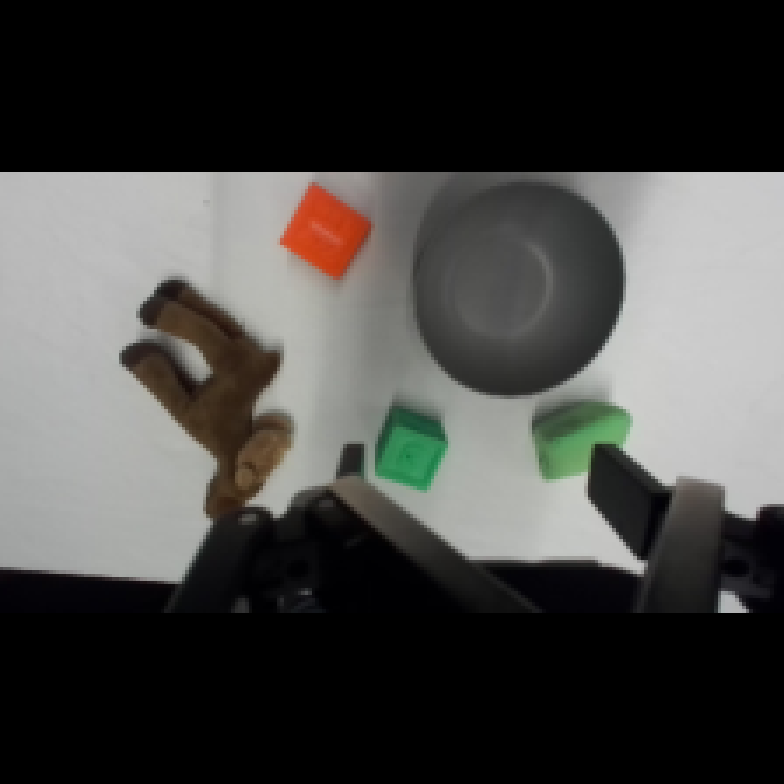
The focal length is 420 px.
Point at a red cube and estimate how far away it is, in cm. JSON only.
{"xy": [327, 229], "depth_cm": 34.4}
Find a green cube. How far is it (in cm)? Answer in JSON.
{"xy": [411, 446], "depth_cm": 40.5}
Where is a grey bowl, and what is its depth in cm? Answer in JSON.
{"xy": [519, 281], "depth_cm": 40.4}
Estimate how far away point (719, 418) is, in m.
0.46
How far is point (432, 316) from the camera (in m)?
0.39
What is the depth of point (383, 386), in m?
0.44
